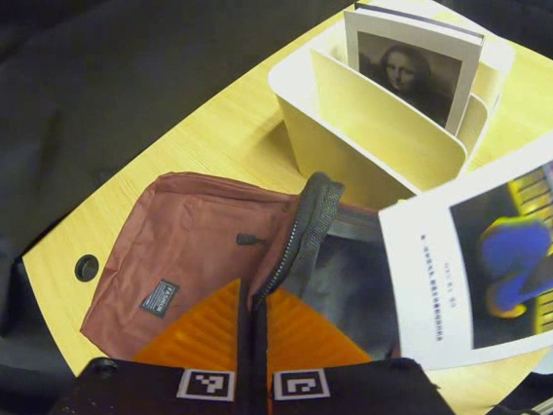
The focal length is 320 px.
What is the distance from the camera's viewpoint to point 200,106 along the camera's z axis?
0.574 meters

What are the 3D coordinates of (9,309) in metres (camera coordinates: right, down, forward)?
(-0.500, 0.258, 0.411)

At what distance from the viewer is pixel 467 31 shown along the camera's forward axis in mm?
226

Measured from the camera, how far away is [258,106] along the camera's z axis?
1.864 ft

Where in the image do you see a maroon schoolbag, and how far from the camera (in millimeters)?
[184,253], 370 millimeters

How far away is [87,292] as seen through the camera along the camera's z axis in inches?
17.23

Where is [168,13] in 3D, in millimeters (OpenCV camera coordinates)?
(-153, -320, 352)

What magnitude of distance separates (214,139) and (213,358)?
0.510 metres

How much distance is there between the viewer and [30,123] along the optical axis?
1.068ft

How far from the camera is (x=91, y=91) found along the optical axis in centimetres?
36.7

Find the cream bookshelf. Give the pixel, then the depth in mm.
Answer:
(369,136), 423 mm

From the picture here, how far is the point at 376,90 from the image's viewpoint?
1.078 feet

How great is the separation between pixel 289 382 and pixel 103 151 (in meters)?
0.527

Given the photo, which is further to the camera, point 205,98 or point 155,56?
point 205,98

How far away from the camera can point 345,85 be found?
362mm

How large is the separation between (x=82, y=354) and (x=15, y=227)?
0.282 m

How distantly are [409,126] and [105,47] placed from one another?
1.378 feet

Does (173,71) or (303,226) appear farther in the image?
(173,71)

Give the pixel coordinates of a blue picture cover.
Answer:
[525, 253]

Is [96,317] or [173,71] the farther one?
[173,71]
